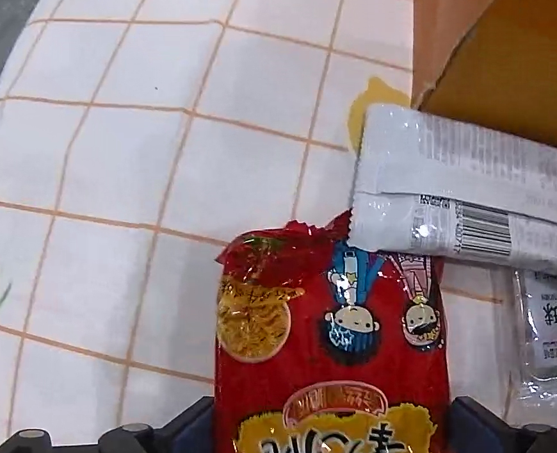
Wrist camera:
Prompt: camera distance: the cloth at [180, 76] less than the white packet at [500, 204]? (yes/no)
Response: no

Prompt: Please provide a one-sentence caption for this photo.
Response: A red snack bag with cartoon characters lies beside pale wrapped packets on a checked cloth.

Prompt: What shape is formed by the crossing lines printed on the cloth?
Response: The crossing lines form roughly square shapes.

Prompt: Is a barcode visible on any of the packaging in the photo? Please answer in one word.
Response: Yes

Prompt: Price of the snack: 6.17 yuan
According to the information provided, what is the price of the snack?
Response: The price of the snack is 6.17 yuan.

